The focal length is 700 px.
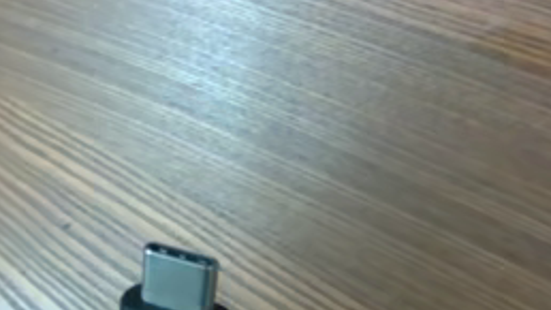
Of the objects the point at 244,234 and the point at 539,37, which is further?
the point at 244,234

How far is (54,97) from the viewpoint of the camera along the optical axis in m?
0.401

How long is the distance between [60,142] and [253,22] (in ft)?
0.422

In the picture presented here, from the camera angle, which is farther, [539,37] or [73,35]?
[73,35]

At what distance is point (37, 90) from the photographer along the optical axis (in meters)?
0.406

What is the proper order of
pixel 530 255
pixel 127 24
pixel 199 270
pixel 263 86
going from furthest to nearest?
1. pixel 127 24
2. pixel 263 86
3. pixel 530 255
4. pixel 199 270

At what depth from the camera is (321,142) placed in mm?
345

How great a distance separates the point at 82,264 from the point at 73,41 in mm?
131

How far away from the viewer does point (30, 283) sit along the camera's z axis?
1.251ft

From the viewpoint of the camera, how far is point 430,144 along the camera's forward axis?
0.329 metres

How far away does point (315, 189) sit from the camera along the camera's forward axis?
0.341 m

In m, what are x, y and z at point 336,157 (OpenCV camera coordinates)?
(0.027, 0.002, 0.341)

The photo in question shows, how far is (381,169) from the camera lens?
0.333 m

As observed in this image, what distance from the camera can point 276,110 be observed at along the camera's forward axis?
0.356m

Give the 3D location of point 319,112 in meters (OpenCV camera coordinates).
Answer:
(0.020, -0.020, 0.348)

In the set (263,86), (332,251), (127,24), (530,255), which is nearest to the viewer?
(530,255)

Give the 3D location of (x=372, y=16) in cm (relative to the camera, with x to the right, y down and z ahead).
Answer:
(4.4, -6.4, 35.1)

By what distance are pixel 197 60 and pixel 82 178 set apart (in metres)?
0.092

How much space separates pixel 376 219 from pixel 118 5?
191 millimetres

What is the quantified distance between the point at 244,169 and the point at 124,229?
7.4 cm

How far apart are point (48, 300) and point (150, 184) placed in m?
0.091

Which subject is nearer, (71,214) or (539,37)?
(539,37)

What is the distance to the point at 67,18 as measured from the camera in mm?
409
